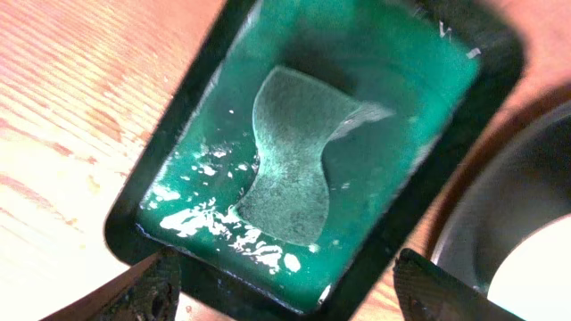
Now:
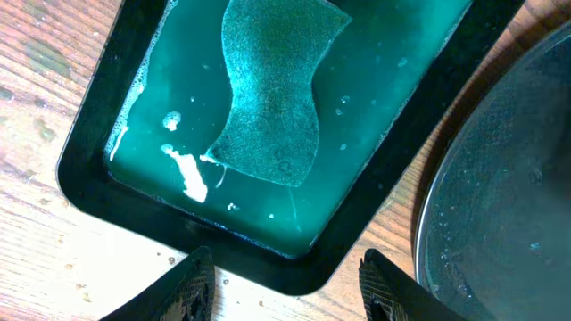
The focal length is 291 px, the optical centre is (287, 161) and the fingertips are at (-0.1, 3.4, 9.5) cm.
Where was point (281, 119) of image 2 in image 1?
[298, 188]
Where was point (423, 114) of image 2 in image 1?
[425, 186]
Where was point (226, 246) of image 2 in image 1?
[240, 297]
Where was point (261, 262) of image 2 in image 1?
[273, 316]
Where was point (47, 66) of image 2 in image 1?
[103, 132]
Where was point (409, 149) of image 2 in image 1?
[413, 215]
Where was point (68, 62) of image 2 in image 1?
[120, 129]
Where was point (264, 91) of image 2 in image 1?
[285, 162]
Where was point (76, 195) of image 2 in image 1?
[114, 245]
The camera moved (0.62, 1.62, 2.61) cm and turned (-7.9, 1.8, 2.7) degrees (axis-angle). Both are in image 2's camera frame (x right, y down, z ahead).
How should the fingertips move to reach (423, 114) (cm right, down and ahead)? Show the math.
Match in image 1: (425, 186)
Lens distortion: small
Corrected for the turn = (425, 186) rotated by (7.9, -1.8, -2.7) degrees = (414, 140)
Parallax in y = 140 - 114 = 26 px
Pixels from centre = 140 - 161 = -21 px
Depth = (focal length * move down - pixels from centre * move ahead) / parallax = (291 * 1.62 - (-21) * 2.61) / 26 = (471.42 - (-54.81)) / 26 = 526.23 / 26 = 20.2 cm
Right of the camera = (x - centre x) * depth / focal length = (423 - 287) * 20.2 / 291 = 9.4 cm
Down from the camera = (y - centre y) * depth / focal length = (114 - 161) * 20.2 / 291 = -3.3 cm
Offset = (right, down, depth) - fingertips = (9.4, -3.3, 20.2) - (-0.1, 3.4, 9.5) = (9.5, -6.7, 10.7) cm
Is that point where the fingertips would close? no
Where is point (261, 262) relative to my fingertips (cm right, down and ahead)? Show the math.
Match in image 1: (273, 316)
Lens distortion: small
Corrected for the turn = (273, 316) rotated by (7.9, -1.8, -2.7) degrees = (271, 269)
Parallax in x = 271 - 261 = 10 px
Pixels from centre = 271 - 287 = -16 px
Depth = (focal length * move right - pixels from centre * move ahead) / parallax = (291 * 0.62 - (-16) * 2.61) / 10 = (180.42 - (-41.76)) / 10 = 222.18 / 10 = 22.2 cm
Right of the camera = (x - centre x) * depth / focal length = (261 - 287) * 22.2 / 291 = -2.0 cm
Down from the camera = (y - centre y) * depth / focal length = (262 - 161) * 22.2 / 291 = 7.7 cm
Offset = (right, down, depth) - fingertips = (-2.0, 7.7, 22.2) - (-0.1, 3.4, 9.5) = (-1.9, 4.3, 12.7) cm
Is that point where the fingertips would close? no
